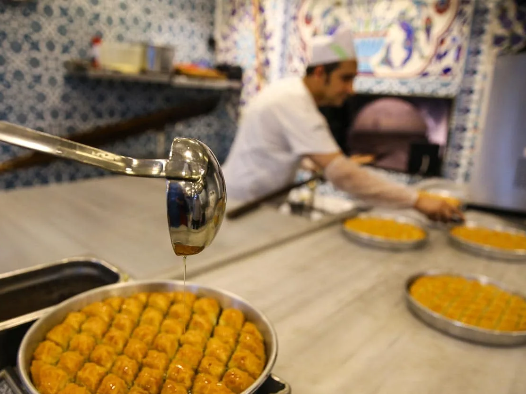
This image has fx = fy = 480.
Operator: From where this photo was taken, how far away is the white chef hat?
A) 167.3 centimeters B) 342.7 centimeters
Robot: A
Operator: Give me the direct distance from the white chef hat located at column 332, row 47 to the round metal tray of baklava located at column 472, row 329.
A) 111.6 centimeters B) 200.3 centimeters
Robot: A
